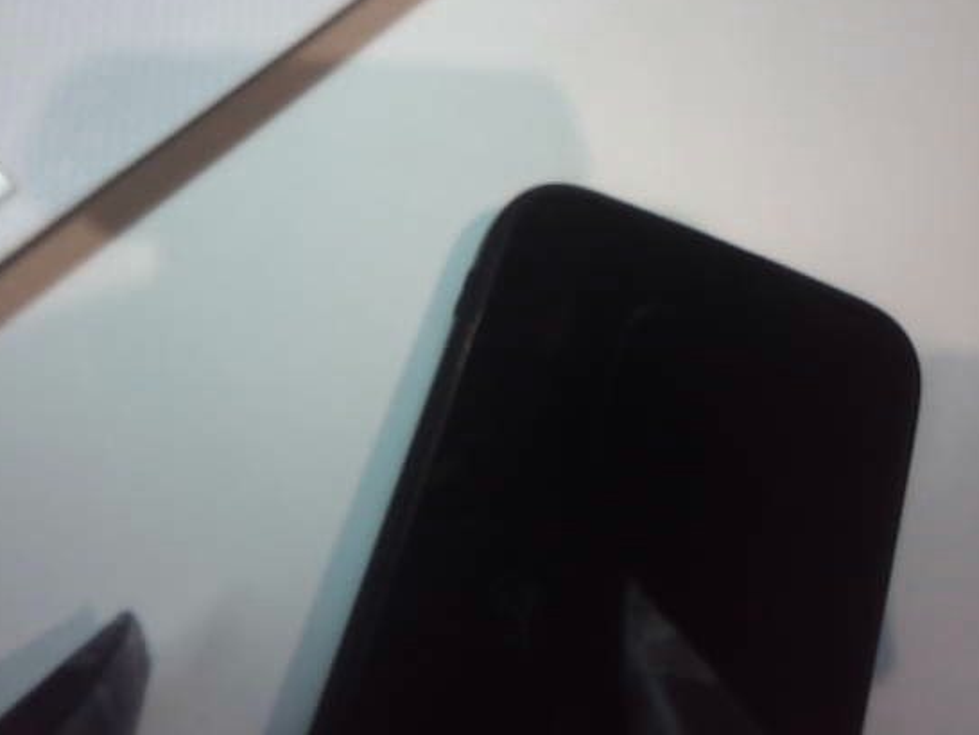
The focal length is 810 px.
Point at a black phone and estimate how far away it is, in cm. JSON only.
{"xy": [667, 422], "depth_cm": 12.9}
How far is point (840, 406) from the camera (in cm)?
13.7
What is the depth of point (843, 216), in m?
0.152
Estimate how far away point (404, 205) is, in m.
0.133
